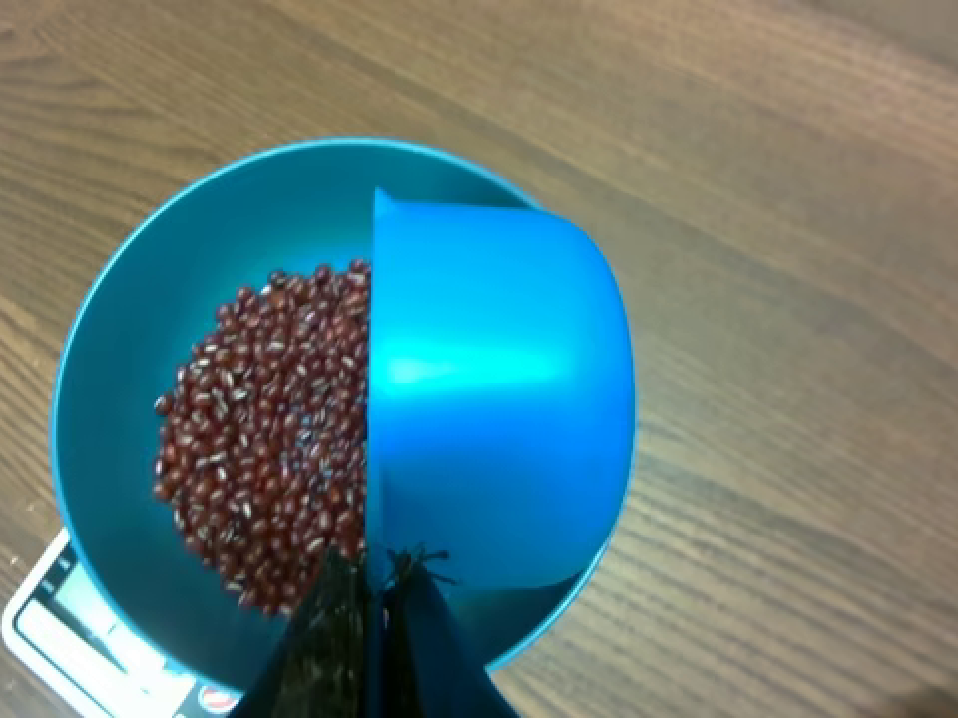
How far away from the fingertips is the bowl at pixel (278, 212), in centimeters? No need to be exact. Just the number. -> 16
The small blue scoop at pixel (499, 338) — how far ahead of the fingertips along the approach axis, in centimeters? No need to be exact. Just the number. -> 3
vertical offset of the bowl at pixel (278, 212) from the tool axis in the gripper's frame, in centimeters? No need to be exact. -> 2 up
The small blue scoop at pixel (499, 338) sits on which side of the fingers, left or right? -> right
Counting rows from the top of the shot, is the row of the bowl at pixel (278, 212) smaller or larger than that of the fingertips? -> smaller
